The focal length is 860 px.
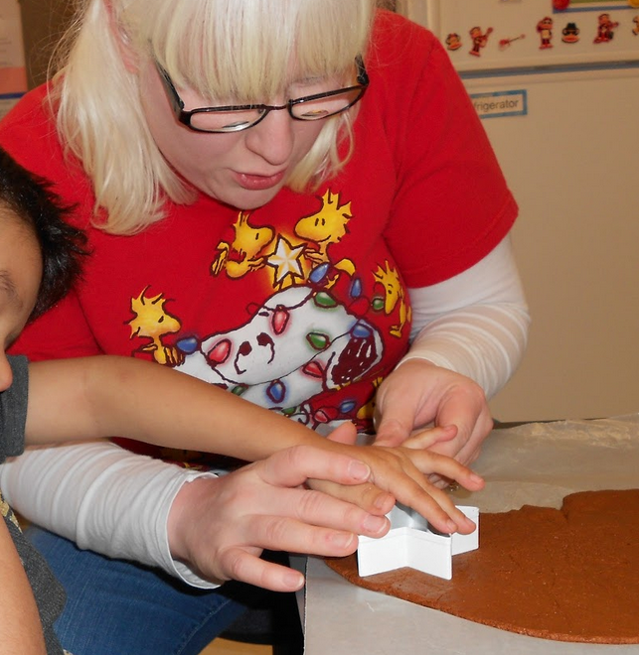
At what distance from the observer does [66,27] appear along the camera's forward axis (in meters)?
0.92

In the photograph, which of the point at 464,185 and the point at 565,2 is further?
the point at 565,2

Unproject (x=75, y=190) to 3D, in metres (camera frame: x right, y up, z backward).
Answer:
(-0.26, 0.15, -0.92)

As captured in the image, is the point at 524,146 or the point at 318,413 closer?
the point at 318,413

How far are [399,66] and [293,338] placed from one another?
1.12ft

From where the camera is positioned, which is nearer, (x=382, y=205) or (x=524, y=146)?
(x=382, y=205)

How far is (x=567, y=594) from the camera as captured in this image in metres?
0.65

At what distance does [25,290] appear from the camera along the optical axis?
74 cm

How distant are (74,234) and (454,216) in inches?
17.6

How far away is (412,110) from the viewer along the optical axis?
1013mm

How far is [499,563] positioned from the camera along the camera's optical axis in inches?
27.8

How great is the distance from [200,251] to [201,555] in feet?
1.20

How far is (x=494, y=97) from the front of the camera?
2.24 meters

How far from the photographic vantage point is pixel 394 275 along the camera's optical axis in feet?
3.49

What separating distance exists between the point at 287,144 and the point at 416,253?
0.33 m

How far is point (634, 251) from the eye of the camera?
2314mm

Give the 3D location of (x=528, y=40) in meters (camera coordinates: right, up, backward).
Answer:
(0.53, 0.73, -2.19)

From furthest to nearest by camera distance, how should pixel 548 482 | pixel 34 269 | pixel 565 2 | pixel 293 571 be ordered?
1. pixel 565 2
2. pixel 548 482
3. pixel 34 269
4. pixel 293 571

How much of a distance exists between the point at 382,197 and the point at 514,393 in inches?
59.0

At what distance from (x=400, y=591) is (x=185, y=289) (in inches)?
17.1

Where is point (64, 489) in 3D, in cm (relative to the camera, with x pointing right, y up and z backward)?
(-26, -16, -87)

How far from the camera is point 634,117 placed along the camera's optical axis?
226cm

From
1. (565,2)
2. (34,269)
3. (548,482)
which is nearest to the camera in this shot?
(34,269)
